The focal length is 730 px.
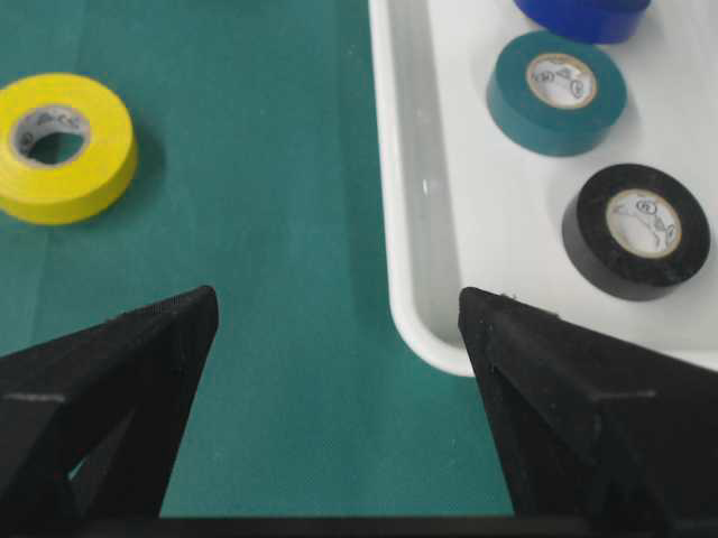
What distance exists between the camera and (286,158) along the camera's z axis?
36.0cm

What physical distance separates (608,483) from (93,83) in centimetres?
32.1

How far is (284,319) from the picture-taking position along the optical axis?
318mm

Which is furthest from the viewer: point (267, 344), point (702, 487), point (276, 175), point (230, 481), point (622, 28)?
point (622, 28)

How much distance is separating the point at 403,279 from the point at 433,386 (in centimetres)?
5.2

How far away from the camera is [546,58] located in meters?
0.39

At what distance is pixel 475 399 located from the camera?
311 mm

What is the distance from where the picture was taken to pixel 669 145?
394 millimetres

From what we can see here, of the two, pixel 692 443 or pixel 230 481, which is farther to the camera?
pixel 230 481

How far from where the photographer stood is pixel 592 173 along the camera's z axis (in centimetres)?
37.8

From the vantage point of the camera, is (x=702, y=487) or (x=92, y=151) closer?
(x=702, y=487)

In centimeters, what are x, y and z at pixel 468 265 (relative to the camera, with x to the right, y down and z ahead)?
(5.4, -0.6, 34.5)

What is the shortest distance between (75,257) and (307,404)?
0.397 ft

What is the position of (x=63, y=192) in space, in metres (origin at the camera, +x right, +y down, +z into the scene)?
(-0.124, -0.037, 0.311)

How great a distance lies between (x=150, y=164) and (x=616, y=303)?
0.758 ft

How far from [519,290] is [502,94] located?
0.344 ft

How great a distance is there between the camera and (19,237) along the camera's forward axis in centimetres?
32.0

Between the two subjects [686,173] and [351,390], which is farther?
[686,173]

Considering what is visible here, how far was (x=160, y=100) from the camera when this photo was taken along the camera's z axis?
0.37 m

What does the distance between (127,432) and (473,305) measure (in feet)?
0.22

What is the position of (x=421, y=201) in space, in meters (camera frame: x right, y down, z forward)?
(0.033, -0.038, 0.358)

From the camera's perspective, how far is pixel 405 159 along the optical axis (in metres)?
0.32

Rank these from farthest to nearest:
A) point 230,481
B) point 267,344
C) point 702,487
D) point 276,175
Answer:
point 276,175, point 267,344, point 230,481, point 702,487
